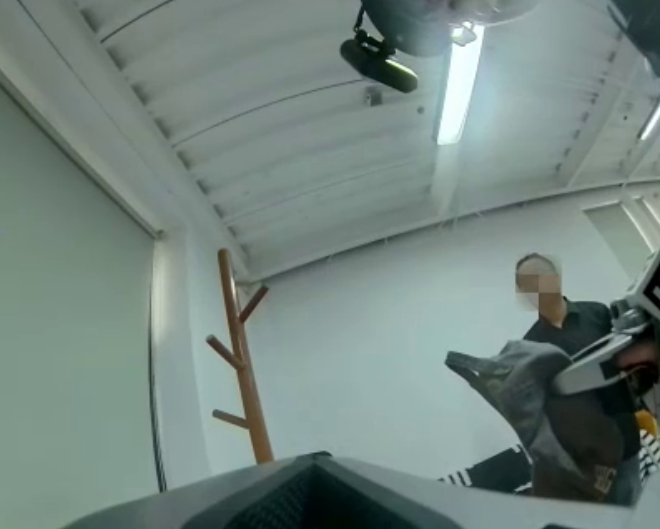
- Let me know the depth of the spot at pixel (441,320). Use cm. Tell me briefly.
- From where the picture was taken, the spot at pixel (441,320) is about 214.9 centimetres away.
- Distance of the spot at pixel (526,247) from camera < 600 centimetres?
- yes
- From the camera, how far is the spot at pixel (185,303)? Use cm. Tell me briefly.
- The range from the camera to the spot at pixel (185,303) is 119.4 centimetres.
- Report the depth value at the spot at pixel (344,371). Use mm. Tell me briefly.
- From where the picture was taken, the spot at pixel (344,371) is about 1984 millimetres away.
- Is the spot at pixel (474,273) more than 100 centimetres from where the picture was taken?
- yes
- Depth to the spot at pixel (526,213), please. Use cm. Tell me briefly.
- The camera sees the spot at pixel (526,213) at a depth of 278.4 centimetres.
